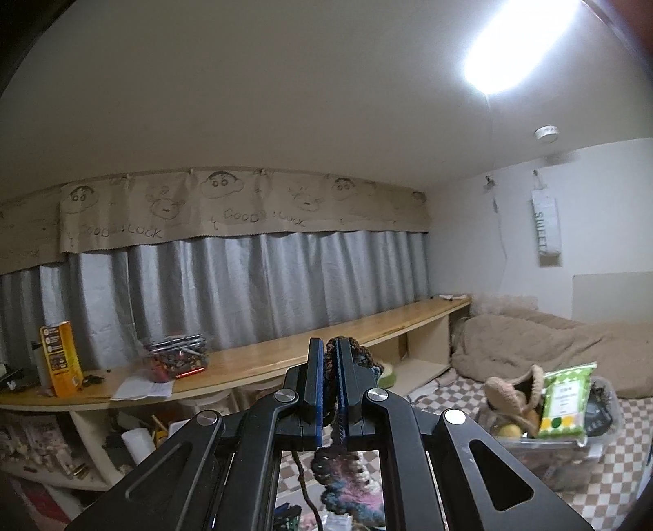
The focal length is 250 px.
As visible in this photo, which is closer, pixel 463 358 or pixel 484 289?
pixel 463 358

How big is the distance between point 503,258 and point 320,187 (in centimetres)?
97.6

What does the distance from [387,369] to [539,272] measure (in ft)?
2.886

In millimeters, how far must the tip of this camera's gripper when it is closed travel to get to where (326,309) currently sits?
968

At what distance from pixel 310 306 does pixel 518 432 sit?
2.809 ft

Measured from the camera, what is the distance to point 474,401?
2.449 feet

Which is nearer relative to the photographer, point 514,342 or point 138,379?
point 138,379

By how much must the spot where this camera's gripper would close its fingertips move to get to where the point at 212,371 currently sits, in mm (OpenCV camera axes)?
(-296, 194, 433)

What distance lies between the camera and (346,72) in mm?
420

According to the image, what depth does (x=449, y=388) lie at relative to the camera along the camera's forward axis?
2.890ft

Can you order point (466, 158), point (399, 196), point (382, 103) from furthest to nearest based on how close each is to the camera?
point (399, 196)
point (466, 158)
point (382, 103)

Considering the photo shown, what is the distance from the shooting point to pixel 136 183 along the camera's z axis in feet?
2.131

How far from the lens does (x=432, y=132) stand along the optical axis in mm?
711

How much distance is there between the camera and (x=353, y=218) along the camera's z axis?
1.146 metres

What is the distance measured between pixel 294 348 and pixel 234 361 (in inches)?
7.50

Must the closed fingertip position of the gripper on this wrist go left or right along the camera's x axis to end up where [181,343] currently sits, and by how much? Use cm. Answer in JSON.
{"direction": "left", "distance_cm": 35.9}

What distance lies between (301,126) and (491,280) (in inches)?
45.62

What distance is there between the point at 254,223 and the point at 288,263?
0.205m

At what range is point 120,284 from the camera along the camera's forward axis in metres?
0.649

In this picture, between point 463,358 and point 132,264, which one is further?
point 463,358

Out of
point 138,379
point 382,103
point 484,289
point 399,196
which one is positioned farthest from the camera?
point 399,196

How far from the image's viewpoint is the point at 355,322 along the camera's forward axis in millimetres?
1004

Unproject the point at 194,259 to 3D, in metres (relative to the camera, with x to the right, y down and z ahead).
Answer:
(-0.465, -0.073, 0.789)

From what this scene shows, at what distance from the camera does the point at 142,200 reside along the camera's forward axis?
2.190 feet

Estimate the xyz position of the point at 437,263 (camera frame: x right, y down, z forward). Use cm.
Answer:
(66.2, -10.8, 142.8)

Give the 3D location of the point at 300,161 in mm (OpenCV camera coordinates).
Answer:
(-109, -464, 903)

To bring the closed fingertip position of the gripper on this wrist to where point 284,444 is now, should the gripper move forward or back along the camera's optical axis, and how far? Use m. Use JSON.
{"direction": "back", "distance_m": 0.066}
